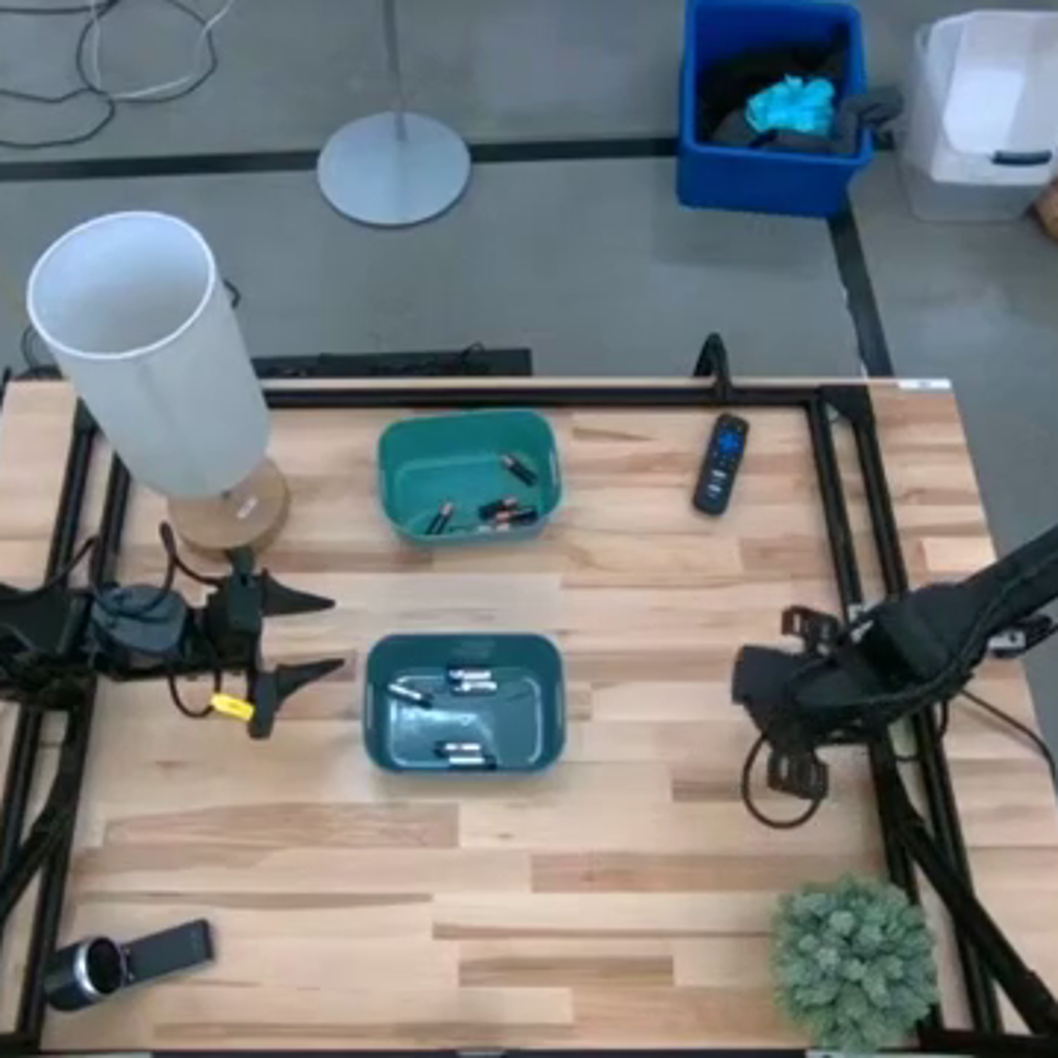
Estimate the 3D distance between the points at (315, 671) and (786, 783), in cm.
44.3
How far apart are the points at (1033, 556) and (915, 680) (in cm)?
12.9
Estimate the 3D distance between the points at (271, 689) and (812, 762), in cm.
49.7
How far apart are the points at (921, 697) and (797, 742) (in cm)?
9.9
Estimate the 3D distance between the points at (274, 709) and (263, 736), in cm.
3.9
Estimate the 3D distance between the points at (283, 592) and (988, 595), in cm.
61.2
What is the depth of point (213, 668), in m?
0.868
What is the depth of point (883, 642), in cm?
73.3
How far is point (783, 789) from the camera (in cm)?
84.6
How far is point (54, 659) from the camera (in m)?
0.820
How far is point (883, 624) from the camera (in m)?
0.732
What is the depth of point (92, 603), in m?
0.846
